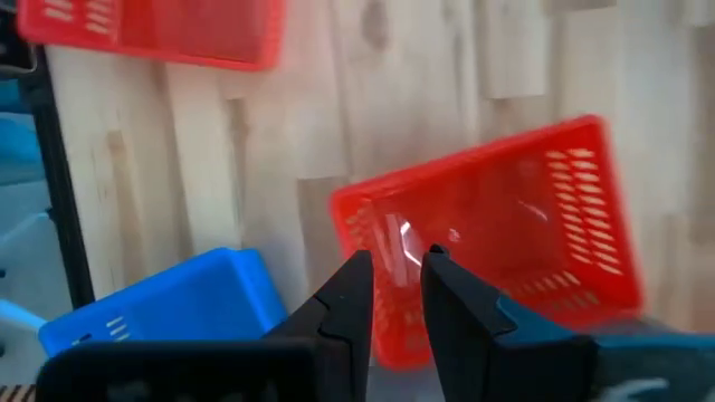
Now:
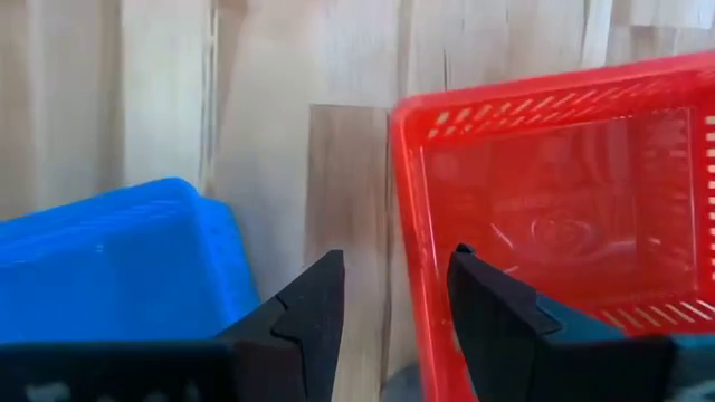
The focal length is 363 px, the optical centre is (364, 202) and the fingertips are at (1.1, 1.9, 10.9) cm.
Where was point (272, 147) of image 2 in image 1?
[277, 210]
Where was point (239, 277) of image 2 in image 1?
[267, 298]
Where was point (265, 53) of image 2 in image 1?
[264, 151]
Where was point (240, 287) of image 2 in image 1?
[268, 304]
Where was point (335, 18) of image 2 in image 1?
[302, 125]
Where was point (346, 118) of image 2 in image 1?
[319, 185]
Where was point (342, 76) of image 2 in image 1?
[312, 159]
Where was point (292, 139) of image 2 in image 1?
[288, 203]
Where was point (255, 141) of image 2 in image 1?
[266, 207]
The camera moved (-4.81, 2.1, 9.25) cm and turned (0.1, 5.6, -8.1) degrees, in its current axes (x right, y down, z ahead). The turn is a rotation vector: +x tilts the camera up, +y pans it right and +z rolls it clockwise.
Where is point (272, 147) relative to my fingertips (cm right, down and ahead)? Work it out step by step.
Same point in image 1: (277, 210)
Lens distortion: small
Without the rotation = (277, 210) rotated by (-0.1, -5.6, 8.1) degrees = (238, 196)
Shift in y = 196 − 147 = 49 px
Pixels from centre = 196 − 202 = -6 px
Depth = (focal length × move down − pixels from centre × move ahead) / shift = (363 × 2.1 − (-6) × 9.25) / 49 = (762.3 − (-55.5)) / 49 = 817.8 / 49 = 16.7 cm
Right of the camera = (x − centre x) × depth / focal length = (272 − 364) × 16.7 / 363 = -4.2 cm
Down from the camera = (y − centre y) × depth / focal length = (147 − 202) × 16.7 / 363 = -2.5 cm
Offset = (right, down, depth) − fingertips = (-4.2, -2.5, 16.7) − (1.1, 1.9, 10.9) = (-5.3, -4.4, 5.8) cm
Would the fingertips close on that exact spot? no
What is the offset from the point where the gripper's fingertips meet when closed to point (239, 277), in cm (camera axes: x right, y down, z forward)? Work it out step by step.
Same point in image 1: (267, 298)
Lens distortion: small
Without the rotation = (267, 298) rotated by (-0.1, -5.6, 8.1) degrees = (215, 284)
Shift in x = 215 − 239 = -24 px
Pixels from centre = 215 − 364 = -149 px
Depth = (focal length × move right − pixels from centre × move ahead) / shift = (363 × (-4.81) − (-149) × 9.25) / (-24) = (-1746.03 − (-1378.25)) / (-24) = -367.78 / (-24) = 15.3 cm
Right of the camera = (x − centre x) × depth / focal length = (239 − 364) × 15.3 / 363 = -5.3 cm
Down from the camera = (y − centre y) × depth / focal length = (277 − 202) × 15.3 / 363 = 3.2 cm
Offset = (right, down, depth) − fingertips = (-5.3, 3.2, 15.3) − (1.1, 1.9, 10.9) = (-6.4, 1.3, 4.4) cm
Would the fingertips close on that exact spot? no
